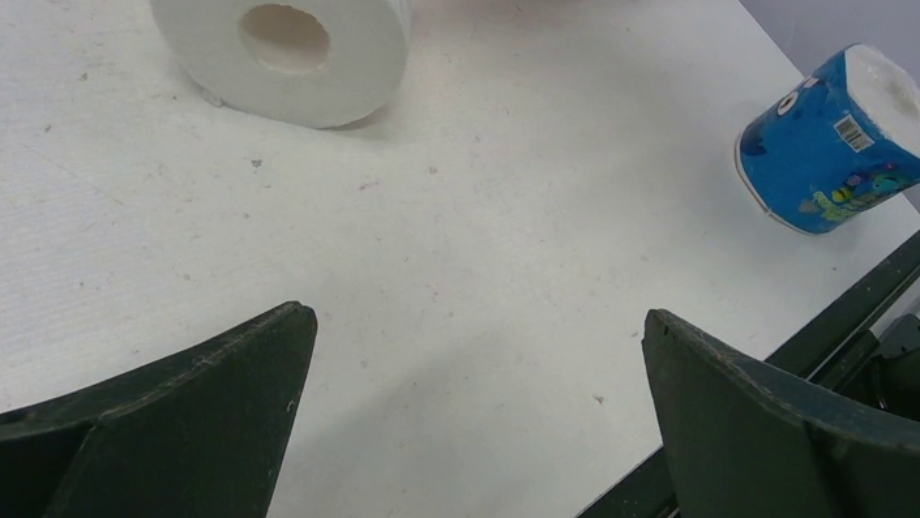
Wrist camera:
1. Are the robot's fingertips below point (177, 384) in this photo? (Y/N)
N
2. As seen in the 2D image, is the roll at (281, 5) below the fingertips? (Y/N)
N
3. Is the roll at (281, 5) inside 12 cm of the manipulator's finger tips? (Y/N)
N
